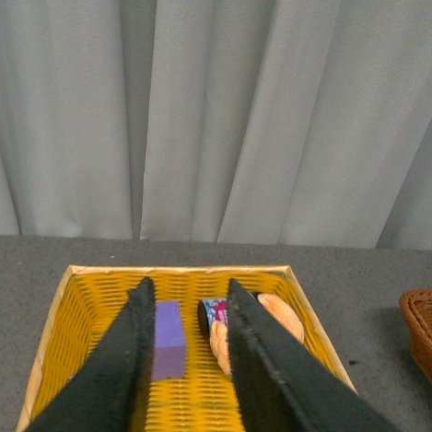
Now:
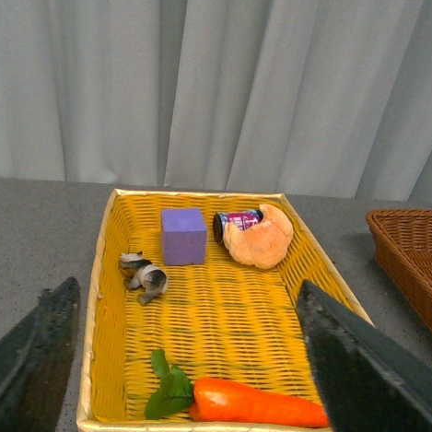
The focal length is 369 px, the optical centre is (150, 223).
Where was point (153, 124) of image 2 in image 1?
[121, 170]
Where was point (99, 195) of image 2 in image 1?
[58, 258]
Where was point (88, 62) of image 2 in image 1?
[33, 94]
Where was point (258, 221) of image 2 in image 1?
hidden
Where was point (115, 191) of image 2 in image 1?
[70, 268]
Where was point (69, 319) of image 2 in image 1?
on the gripper
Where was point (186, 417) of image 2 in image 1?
out of view
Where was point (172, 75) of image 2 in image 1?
[143, 109]
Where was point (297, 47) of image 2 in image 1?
[308, 72]
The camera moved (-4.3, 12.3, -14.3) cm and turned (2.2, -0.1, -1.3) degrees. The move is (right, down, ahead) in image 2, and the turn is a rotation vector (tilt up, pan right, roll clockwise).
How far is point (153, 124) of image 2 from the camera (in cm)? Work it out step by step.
Same point in image 1: (121, 170)
Lens distortion: small
With the camera's turn undone = (121, 170) rotated by (-2.2, 0.1, 1.3) degrees = (123, 184)
Shift in y = 184 − 124 = 60 px
Pixels from centre = 184 − 223 = -39 px
Depth = (focal length × move down − pixels from centre × move ahead) / shift = (369 × 12.3 − (-39) × (-14.3)) / 60 = (4538.7 − 557.7) / 60 = 3981 / 60 = 66.3 cm
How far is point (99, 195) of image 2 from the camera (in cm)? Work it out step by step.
Same point in image 1: (58, 258)
Lens distortion: small
With the camera's turn undone = (58, 258) rotated by (-2.2, 0.1, 1.3) degrees = (57, 270)
Shift in y = 270 − 195 = 75 px
Pixels from centre = 270 − 223 = 47 px
Depth = (focal length × move down − pixels from centre × move ahead) / shift = (369 × 12.3 − 47 × (-14.3)) / 75 = (4538.7 − (-672.1)) / 75 = 5210.8 / 75 = 69.5 cm
